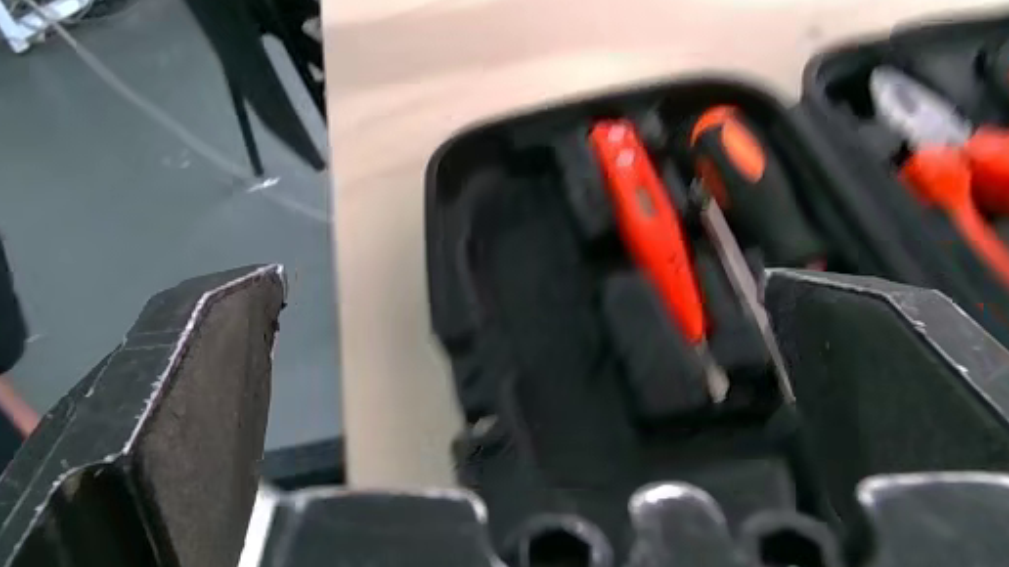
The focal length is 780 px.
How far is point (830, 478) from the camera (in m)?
0.088
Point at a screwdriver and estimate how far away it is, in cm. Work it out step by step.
Location: (650, 223)
Opposite edges: (641, 268), (687, 252)
Apparent size = √((687 - 641)² + (268 - 252)²) = 49 px
True size ≈ 1.7 cm
Distance = focal length · true size / apparent size = 780 · 1.7 / 49 = 27.1 cm
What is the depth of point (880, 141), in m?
0.276
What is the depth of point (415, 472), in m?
0.241
